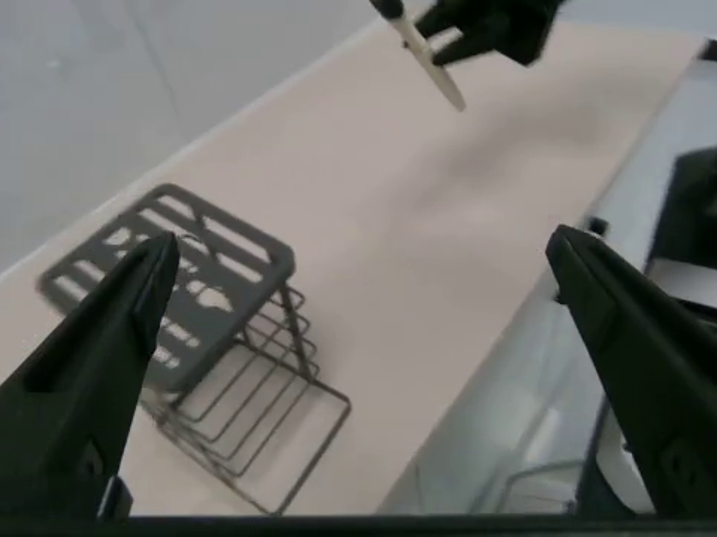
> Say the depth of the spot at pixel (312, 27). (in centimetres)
roughly 100.0 cm
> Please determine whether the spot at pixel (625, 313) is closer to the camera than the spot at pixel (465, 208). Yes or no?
yes
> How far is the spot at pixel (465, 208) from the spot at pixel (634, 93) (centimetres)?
roughly 39.7 cm
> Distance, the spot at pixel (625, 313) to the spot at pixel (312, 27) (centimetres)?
roughly 104.0 cm
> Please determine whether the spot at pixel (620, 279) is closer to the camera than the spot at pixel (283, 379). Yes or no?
yes
